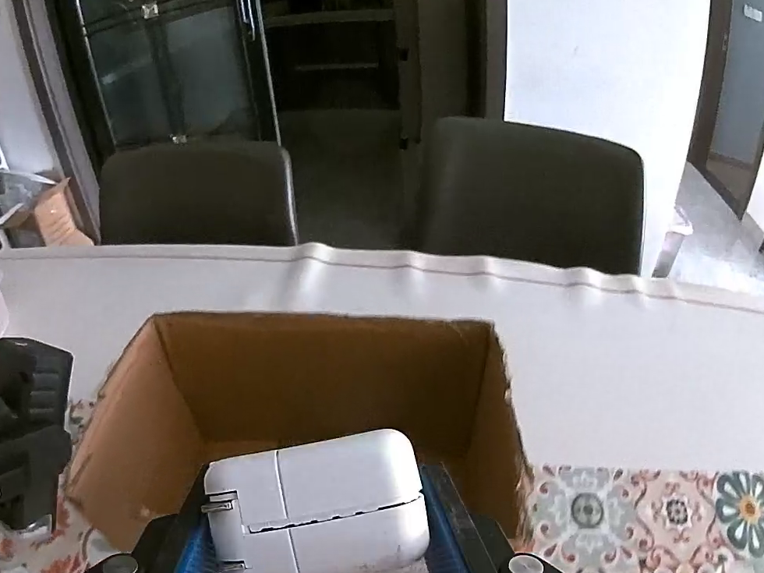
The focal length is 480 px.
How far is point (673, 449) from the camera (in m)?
0.355
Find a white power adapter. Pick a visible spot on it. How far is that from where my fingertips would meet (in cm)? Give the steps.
Where the fingertips would meet: pixel (325, 484), depth ~ 12.9 cm
White power adapter: pixel (312, 514), depth ~ 8.4 cm
Forward = object depth - fingertip depth = 8.4 - 12.9 = -4.5 cm
Right of the fingertips ~ -0.3 cm
Down from the fingertips ~ -0.7 cm
Total distance = sqrt(forward**2 + right**2 + down**2) = sqrt((-4.5)**2 + (-0.3)**2 + (-0.7)**2) = 4.6 cm
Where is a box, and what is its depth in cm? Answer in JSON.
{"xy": [203, 387], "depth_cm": 36.0}
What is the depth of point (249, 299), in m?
0.570
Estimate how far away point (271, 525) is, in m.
0.084
